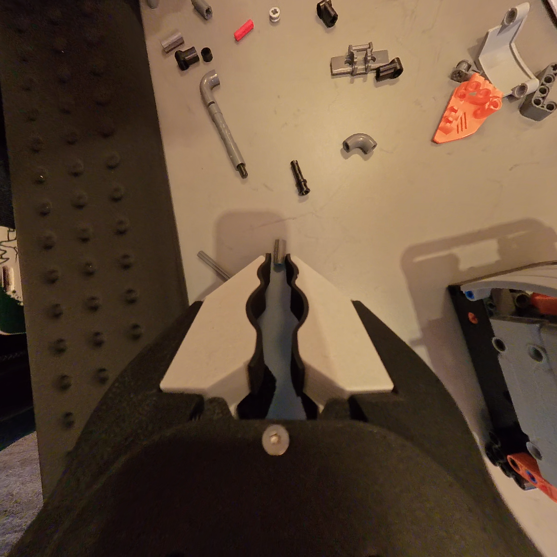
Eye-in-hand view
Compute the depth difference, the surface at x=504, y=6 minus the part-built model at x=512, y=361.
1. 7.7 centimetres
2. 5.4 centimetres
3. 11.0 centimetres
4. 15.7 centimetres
2
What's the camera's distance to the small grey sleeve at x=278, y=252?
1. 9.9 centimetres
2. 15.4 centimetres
2
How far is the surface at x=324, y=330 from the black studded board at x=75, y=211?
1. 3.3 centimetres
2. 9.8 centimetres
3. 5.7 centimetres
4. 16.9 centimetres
4
